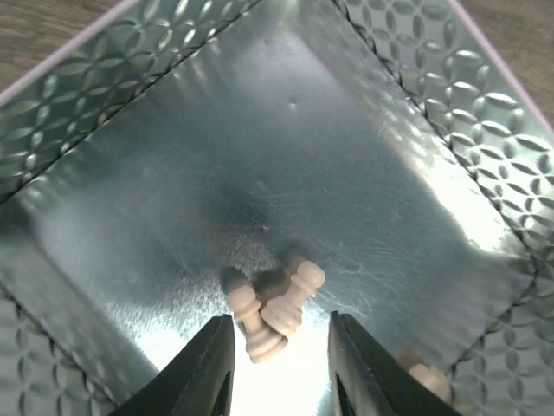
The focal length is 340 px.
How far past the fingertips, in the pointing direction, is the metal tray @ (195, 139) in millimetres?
62
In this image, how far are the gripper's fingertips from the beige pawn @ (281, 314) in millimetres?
32
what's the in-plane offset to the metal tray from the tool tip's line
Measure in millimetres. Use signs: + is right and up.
-34, +41
